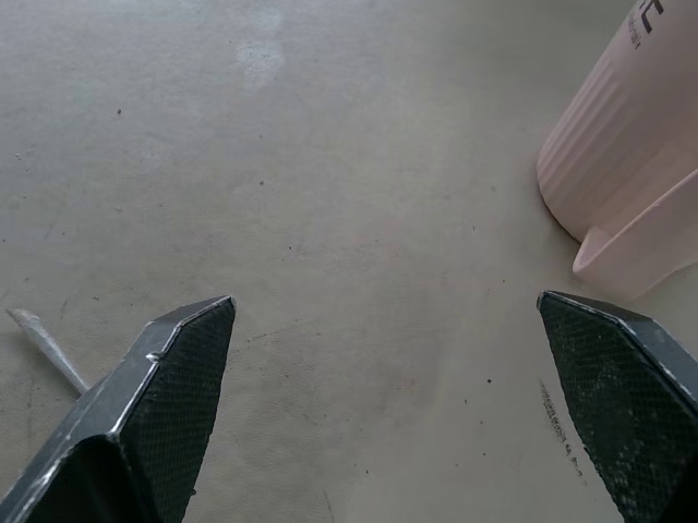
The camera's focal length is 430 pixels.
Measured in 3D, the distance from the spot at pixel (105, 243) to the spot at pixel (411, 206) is 0.110 m.
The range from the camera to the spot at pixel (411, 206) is 0.168 m.
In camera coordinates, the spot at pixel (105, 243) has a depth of 0.143 m.
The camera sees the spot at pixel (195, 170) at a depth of 0.162 m.
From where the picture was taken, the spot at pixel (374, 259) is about 0.154 m away.
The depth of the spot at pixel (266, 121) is 0.178 m.
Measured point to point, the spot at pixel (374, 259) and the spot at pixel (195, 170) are 0.075 m apart.
